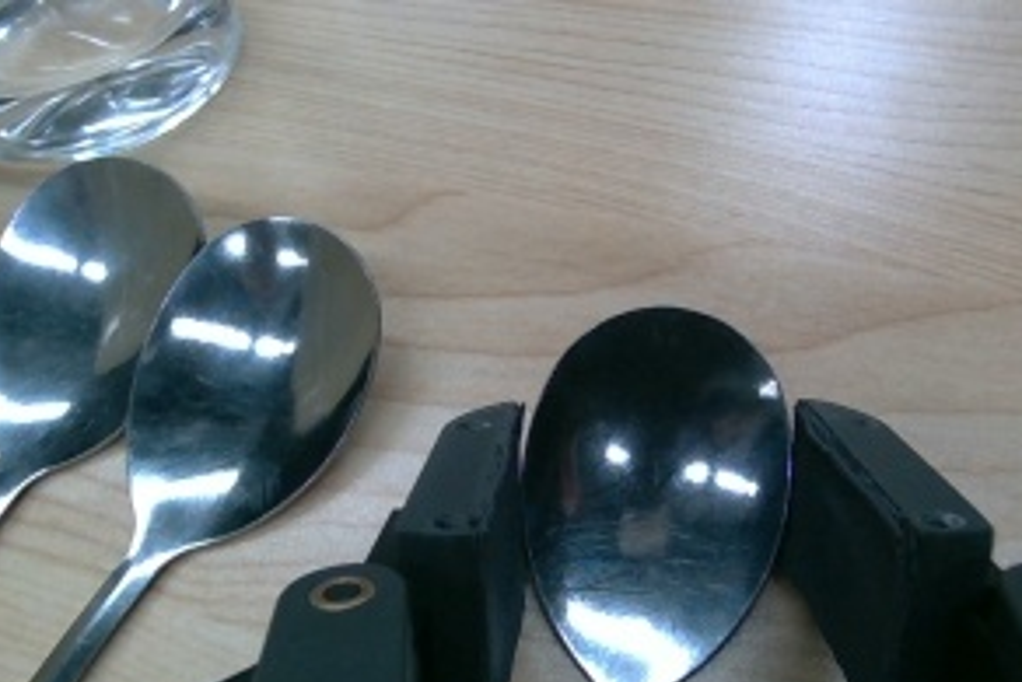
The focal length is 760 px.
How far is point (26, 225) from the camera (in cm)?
12.0
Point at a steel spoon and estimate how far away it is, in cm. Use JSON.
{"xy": [652, 526], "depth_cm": 9.0}
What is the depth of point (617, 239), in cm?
13.9
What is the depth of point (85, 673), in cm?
10.2
